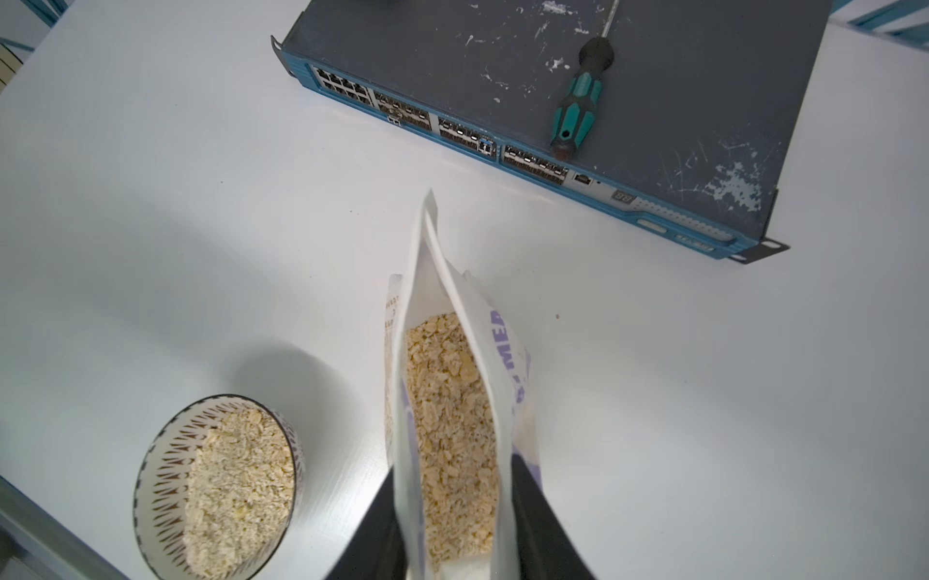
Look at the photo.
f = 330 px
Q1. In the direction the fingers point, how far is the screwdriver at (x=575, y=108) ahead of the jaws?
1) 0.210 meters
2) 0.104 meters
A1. 1)

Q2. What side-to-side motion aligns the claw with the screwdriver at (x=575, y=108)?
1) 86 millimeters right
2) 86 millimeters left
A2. 1)

